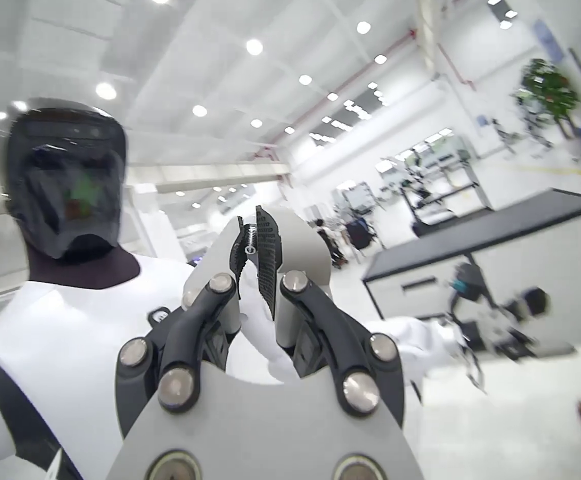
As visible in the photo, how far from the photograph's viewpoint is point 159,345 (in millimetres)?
73

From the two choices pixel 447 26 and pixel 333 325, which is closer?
pixel 333 325

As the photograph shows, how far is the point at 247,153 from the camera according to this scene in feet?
23.42

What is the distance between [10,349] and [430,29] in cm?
669.8

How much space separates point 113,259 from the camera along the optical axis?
1.197ft

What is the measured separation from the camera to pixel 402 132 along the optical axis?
6069 millimetres

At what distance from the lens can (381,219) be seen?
16.467 feet

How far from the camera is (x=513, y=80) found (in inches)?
177.67

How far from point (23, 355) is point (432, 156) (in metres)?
6.61

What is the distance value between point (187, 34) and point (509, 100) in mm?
6080

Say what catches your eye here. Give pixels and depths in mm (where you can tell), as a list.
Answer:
- ceiling lights (253, 46): 3893 mm
- tiny silvery coil spring (249, 240)

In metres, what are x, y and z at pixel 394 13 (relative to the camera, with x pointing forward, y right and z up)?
(4.624, 2.164, 4.654)

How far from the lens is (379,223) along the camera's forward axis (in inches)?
193.68

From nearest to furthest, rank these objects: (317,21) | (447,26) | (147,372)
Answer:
(147,372), (317,21), (447,26)

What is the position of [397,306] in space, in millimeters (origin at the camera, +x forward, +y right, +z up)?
(907, 370, -239)

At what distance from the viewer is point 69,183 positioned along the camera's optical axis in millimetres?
298

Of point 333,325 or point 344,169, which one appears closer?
point 333,325

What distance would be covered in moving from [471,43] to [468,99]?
113.5 centimetres
